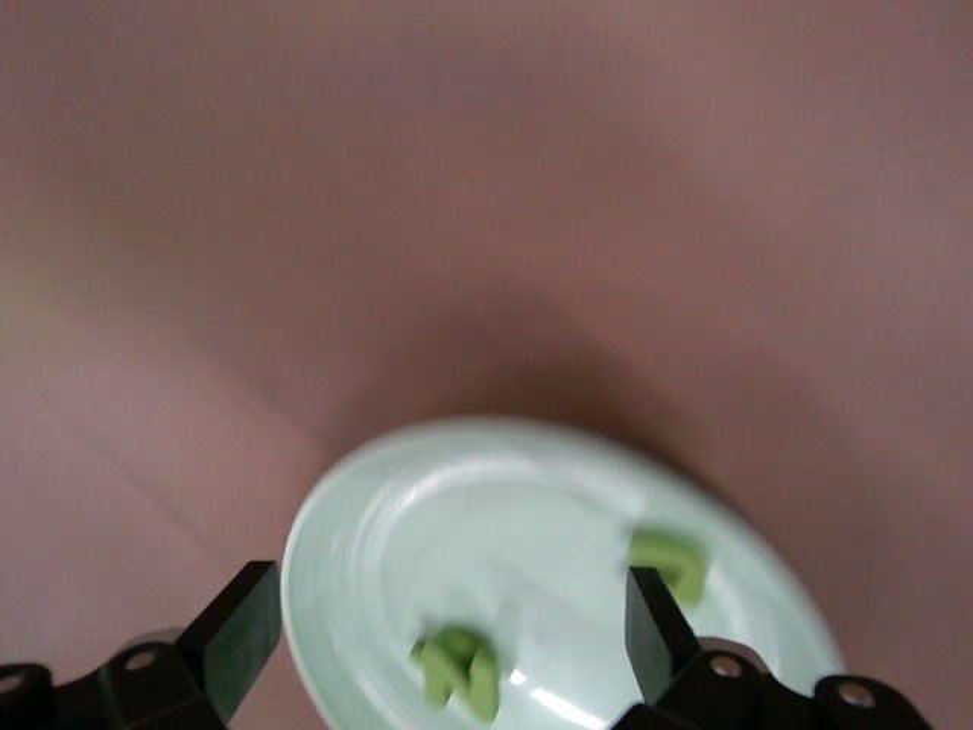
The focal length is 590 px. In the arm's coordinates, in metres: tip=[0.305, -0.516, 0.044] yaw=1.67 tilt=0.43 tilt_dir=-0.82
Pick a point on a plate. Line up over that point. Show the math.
Plate: pixel (491, 525)
Spot straight below the gripper: (502, 514)
Gap right in the image ≈ -0.005 m
Gap up in the image ≈ -0.006 m
Image right, in the arm's axes = (cos(yaw), sin(yaw)) = (cos(1.67), sin(1.67)) = (-0.099, 0.995)
Image up, in the arm's axes = (-sin(yaw), cos(yaw)) = (-0.995, -0.099)
Move = gap right × image right + gap up × image up = -0.005 × (-0.099, 0.995) + (-0.006) × (-0.995, -0.099) = (0.006, -0.004) m
Target = tip + move = (0.305, -0.516) + (0.006, -0.004) = (0.311, -0.520) m
Length of the move = √(0.006² + (-0.004)²) = 0.007 m
Lined up before moving (within 0.02 m)? 0.007 < 0.02, so yes
